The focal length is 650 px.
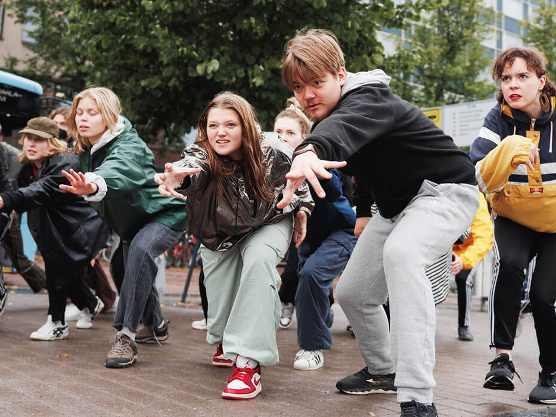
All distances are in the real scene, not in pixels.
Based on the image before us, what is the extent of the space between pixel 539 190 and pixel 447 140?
0.85m

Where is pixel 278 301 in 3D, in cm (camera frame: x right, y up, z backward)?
(0, -55, -383)

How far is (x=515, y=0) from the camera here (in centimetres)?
4209

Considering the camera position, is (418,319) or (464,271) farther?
(464,271)

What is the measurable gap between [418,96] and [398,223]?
20.0 metres

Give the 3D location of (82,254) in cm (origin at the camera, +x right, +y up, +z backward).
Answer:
(-168, -40, -558)

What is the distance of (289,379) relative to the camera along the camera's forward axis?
13.7ft

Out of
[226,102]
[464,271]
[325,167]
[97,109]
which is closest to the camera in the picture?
[325,167]

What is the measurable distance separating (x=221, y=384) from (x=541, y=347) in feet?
6.35

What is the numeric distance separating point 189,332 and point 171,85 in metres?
5.76

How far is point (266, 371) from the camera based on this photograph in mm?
4458

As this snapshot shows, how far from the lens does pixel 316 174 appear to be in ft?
8.02

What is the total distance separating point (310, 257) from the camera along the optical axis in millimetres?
5146

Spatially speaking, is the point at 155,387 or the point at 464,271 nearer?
the point at 155,387

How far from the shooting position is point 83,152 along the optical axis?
4973 millimetres

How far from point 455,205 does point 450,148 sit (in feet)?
1.04

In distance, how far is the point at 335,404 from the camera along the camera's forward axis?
3.48 m

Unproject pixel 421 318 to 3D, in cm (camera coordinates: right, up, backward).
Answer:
(64, -49, -285)

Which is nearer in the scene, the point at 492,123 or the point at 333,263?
the point at 492,123

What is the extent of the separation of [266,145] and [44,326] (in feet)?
9.21

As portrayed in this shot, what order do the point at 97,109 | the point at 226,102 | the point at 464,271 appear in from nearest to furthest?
1. the point at 226,102
2. the point at 97,109
3. the point at 464,271

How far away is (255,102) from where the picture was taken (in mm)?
11286

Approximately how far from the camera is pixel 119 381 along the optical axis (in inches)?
153
